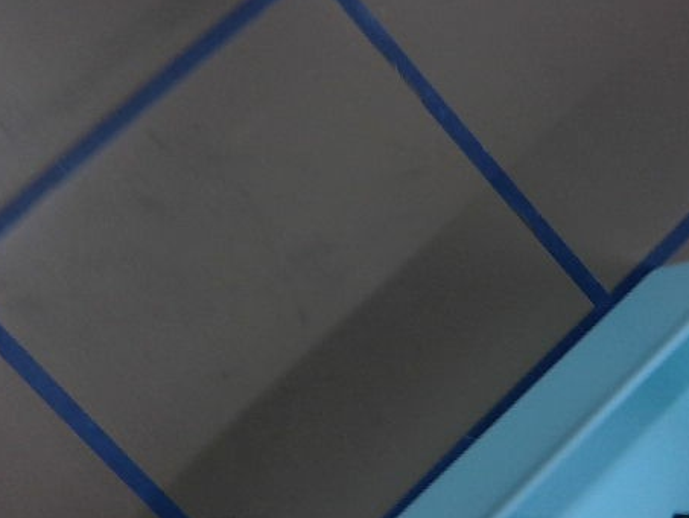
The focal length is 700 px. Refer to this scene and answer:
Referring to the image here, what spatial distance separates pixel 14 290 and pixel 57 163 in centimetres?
6.5

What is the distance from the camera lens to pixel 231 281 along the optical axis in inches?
14.25

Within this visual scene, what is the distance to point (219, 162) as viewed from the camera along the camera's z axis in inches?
14.26

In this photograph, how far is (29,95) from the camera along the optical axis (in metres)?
0.358

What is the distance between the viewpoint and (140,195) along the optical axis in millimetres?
360

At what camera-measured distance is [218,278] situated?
1.187ft

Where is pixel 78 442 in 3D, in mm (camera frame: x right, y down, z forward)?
(-131, 91, 358)

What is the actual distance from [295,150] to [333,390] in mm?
125

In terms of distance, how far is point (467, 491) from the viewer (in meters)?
0.302

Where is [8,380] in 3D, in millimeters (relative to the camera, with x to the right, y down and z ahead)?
(-163, 59, 357)

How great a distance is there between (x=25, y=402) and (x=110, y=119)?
145 millimetres

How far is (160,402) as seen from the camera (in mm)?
360

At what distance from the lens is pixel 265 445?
14.25 inches

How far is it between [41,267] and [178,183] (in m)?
0.077

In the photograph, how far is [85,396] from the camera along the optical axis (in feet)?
1.175

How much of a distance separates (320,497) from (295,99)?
0.671 ft

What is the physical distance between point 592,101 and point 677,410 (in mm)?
175

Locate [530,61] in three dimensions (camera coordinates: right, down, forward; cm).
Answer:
(9.9, -10.5, 37.0)
